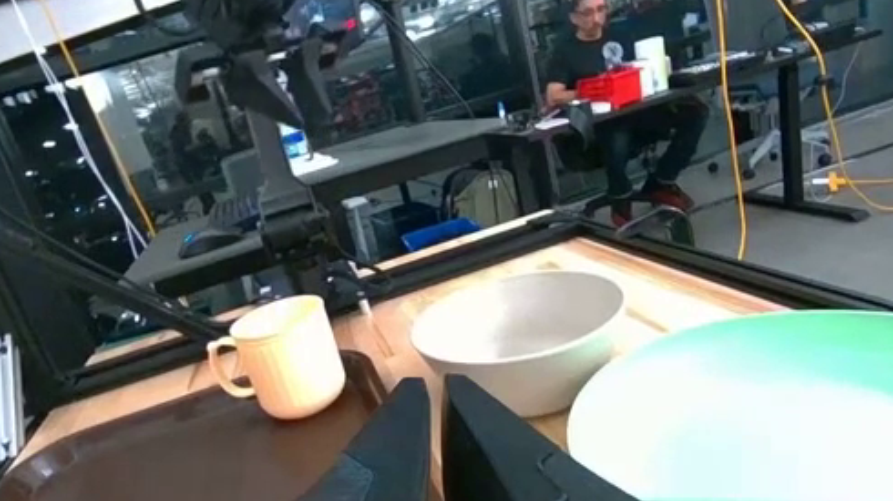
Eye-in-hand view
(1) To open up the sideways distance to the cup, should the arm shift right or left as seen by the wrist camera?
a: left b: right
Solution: b
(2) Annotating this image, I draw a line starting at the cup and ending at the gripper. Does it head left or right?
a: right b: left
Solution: a
